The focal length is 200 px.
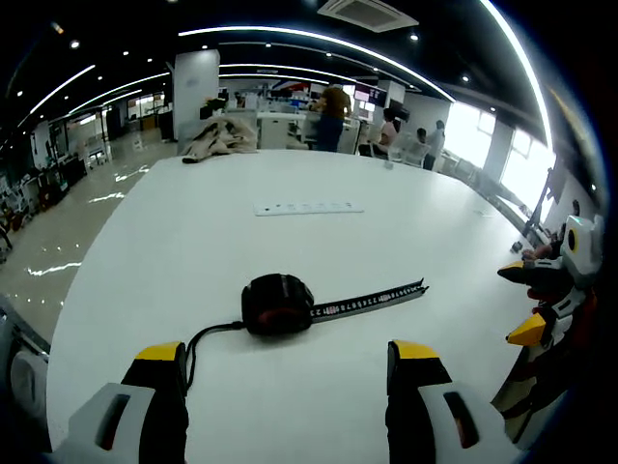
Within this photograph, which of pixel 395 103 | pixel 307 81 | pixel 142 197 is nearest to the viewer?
pixel 142 197

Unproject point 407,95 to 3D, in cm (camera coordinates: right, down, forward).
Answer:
(387.0, -524.4, 490.7)

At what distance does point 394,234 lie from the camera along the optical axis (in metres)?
0.48

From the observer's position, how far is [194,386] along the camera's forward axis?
0.18 m

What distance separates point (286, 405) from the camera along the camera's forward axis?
18.6cm

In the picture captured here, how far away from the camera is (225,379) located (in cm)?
20.1

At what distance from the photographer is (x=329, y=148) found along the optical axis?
2.87 meters

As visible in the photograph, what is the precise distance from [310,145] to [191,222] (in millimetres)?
3278

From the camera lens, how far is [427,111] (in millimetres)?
4392

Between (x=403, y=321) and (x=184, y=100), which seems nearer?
(x=403, y=321)

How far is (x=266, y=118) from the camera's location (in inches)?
106.10

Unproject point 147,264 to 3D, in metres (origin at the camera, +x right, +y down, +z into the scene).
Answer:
(-0.284, 0.036, 0.315)

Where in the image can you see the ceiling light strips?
[319,37]

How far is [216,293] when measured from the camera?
297mm

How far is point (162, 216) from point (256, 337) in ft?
1.28

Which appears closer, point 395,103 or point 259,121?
point 259,121

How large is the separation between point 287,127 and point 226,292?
326.7cm

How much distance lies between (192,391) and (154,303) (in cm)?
15.6
